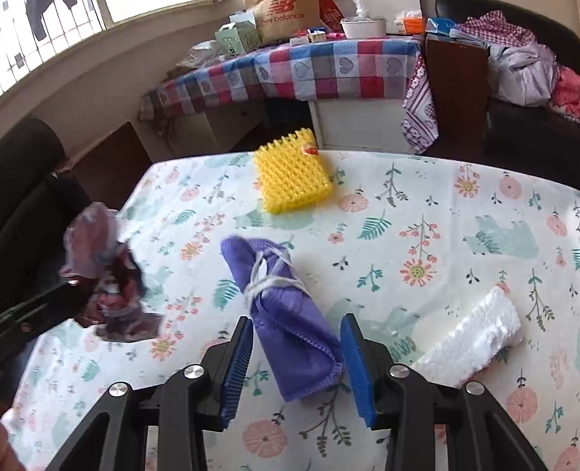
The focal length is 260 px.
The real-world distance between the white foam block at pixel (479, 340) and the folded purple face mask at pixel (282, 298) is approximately 105 millimeters.
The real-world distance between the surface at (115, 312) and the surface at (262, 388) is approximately 85 millimeters.
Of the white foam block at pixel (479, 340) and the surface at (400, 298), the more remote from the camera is the surface at (400, 298).
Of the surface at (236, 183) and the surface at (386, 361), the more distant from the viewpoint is the surface at (236, 183).
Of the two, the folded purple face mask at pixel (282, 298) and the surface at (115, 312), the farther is the folded purple face mask at pixel (282, 298).
